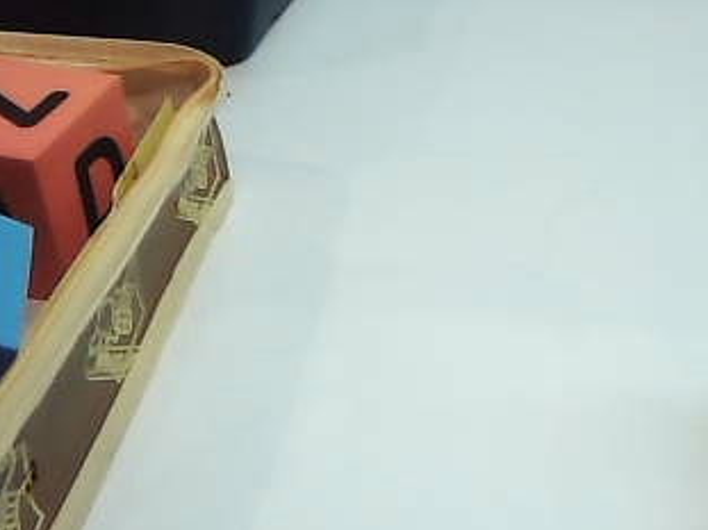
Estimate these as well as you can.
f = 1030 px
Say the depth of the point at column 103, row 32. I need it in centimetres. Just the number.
42.7

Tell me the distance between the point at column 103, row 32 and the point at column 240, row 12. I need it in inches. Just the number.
2.2

